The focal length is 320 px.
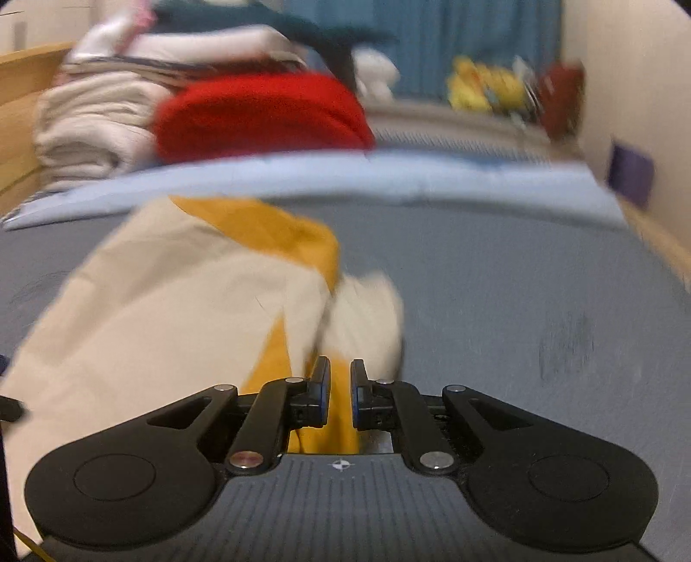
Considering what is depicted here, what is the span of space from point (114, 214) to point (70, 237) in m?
0.12

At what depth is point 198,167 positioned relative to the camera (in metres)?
0.69

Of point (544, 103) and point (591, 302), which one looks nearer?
point (591, 302)

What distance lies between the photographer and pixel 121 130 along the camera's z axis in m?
0.68

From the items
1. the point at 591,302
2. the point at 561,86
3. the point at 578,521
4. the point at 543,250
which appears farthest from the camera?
the point at 561,86

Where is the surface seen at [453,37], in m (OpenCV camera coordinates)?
(0.653, -1.509, 1.430)

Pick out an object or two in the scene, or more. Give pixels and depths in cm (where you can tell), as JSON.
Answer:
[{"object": "red folded cloth", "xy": [259, 117], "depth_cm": 68.3}, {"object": "wall", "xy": [626, 87]}, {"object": "garment", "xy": [341, 428]}]

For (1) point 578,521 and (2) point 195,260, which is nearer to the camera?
(1) point 578,521

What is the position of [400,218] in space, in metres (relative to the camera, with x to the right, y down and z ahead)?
(0.104, -0.132, 0.582)

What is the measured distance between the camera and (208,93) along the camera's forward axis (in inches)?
25.78

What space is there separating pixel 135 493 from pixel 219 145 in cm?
84.3

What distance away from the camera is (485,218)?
0.61 metres

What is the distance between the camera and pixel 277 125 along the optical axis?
27.52 inches

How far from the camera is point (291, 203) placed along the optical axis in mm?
626

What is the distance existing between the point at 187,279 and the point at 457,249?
0.40m

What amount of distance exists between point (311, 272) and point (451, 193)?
1.584 feet

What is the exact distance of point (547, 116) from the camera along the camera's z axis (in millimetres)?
1070

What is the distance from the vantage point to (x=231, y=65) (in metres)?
0.70
